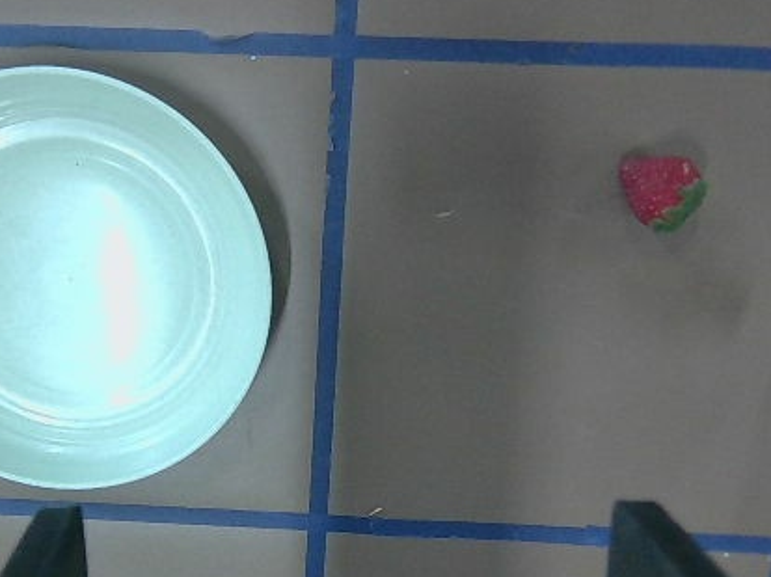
From the camera's perspective, should a hand pushing the red strawberry at (663, 185) sideways away from the gripper start on its left or right side? left
Is the pale mint plate at (58, 287)'s pixel x-coordinate greater than half the image width? no
